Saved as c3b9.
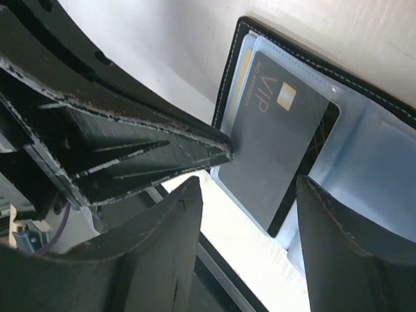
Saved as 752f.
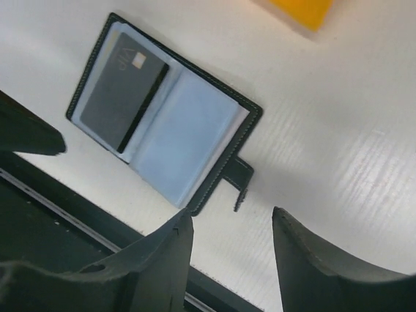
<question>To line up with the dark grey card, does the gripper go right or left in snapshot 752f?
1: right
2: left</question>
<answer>2</answer>
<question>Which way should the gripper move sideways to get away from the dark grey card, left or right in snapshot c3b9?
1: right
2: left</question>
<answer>2</answer>
